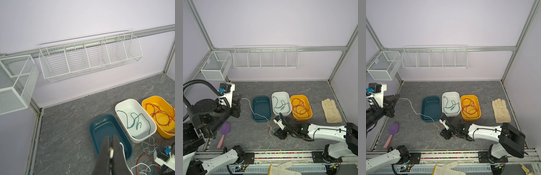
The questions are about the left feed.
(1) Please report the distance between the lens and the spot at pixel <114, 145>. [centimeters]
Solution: 7 centimeters.
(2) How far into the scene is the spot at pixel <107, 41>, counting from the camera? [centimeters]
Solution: 62 centimeters.
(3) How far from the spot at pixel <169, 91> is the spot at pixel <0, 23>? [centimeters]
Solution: 108 centimeters.
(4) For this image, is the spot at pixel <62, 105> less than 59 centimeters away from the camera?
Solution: No.
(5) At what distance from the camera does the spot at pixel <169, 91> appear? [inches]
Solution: 26 inches.
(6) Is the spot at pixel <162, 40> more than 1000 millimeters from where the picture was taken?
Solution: No.
